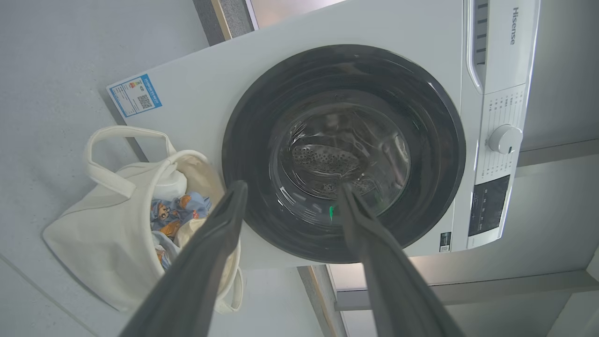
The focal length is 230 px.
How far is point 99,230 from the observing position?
1.123 feet

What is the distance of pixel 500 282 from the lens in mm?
1718

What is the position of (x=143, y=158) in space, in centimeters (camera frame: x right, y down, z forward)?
(-39.0, -1.1, 58.0)

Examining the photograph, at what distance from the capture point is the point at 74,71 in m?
0.459

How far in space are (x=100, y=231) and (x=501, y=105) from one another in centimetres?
73.2

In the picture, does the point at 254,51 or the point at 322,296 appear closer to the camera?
the point at 254,51

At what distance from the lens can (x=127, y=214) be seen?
341 millimetres

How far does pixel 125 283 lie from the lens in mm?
375

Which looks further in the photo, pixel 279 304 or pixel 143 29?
pixel 279 304

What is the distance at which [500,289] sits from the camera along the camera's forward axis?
169.3 centimetres

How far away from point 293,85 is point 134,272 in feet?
1.311

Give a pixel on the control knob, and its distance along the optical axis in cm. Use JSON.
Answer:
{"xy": [503, 138], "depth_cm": 44.1}

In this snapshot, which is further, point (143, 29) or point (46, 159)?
point (143, 29)

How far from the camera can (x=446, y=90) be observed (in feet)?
1.342

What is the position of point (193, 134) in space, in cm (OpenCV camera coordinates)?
(-23.3, -6.5, 51.7)

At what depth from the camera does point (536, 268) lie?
1621 mm

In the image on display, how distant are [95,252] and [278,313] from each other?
1138 mm

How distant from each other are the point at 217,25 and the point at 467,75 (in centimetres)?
96.2
